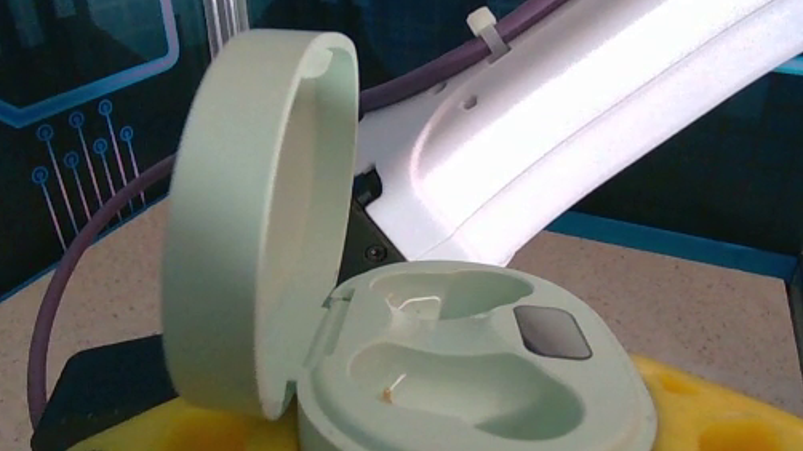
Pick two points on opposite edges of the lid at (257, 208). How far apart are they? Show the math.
Actual size ≈ 3.7 cm
Opposite edges: (229, 409), (283, 31)
Size in the image = √((283 - 229)² + (409 - 31)²) = 382 px
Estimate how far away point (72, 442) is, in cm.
20.1
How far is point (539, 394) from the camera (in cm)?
6.5
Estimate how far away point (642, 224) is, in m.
0.739
